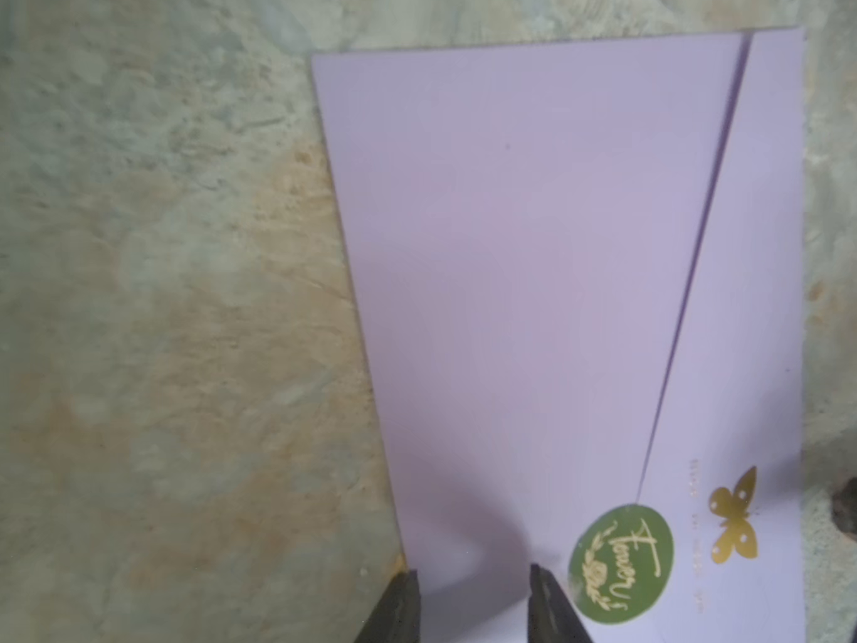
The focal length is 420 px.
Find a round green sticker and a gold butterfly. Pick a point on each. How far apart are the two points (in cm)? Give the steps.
Round green sticker: pixel (623, 553), depth: about 10.5 cm
Gold butterfly: pixel (727, 504), depth: about 11.0 cm
Offset across the image: about 3.1 cm
Depth offset = 11.0 - 10.5 = 0.5 cm
Total distance = sqrt(offset across the image^2 + depth offset^2) = sqrt(3.1^2 + 0.5^2) = 3.1 cm
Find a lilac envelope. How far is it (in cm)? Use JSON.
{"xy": [568, 187], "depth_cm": 8.7}
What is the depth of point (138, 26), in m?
0.07
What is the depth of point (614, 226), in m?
0.09
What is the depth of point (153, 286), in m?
0.07
